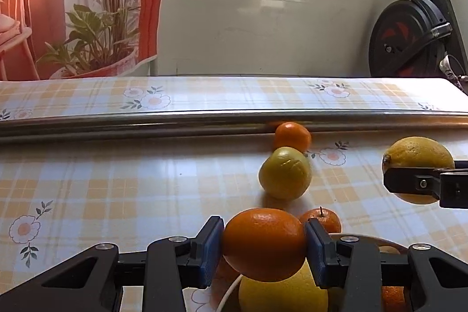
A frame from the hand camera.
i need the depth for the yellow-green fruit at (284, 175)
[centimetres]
28.1 cm
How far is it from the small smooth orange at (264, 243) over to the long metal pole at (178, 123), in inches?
9.4 in
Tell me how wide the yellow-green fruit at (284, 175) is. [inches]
1.7 in
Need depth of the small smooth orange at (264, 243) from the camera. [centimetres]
12.7 cm
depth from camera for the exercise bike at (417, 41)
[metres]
1.126 m
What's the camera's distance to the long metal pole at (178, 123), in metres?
0.340 m
